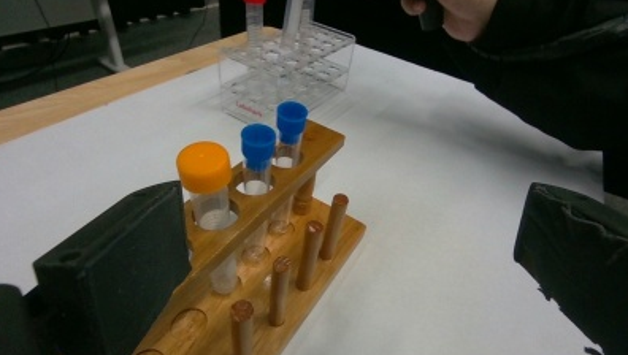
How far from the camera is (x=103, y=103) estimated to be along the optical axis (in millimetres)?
421

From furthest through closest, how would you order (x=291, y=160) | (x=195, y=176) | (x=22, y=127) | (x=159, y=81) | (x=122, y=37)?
(x=122, y=37), (x=159, y=81), (x=22, y=127), (x=291, y=160), (x=195, y=176)

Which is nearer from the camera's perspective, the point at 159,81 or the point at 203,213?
the point at 203,213

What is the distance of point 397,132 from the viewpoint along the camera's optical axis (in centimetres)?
40.8

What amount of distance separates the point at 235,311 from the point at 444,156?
30.8 cm

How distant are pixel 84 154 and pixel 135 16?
226.9cm

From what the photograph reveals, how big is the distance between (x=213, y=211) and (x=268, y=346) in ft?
0.303

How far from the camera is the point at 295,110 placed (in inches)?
7.29

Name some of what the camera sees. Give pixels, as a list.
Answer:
- wooden rack (300, 254)

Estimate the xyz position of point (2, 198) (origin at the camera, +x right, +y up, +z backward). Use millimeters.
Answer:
(-243, -17, -270)

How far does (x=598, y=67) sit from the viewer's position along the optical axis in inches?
12.04

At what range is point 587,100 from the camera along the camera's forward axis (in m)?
0.316

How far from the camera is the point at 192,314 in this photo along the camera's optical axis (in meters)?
0.202

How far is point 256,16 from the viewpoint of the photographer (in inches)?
13.75

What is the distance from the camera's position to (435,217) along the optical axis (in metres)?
0.307

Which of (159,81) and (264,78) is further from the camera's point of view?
(159,81)

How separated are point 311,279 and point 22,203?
233 mm

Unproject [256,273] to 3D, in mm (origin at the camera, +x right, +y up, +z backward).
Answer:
(-38, -63, -227)
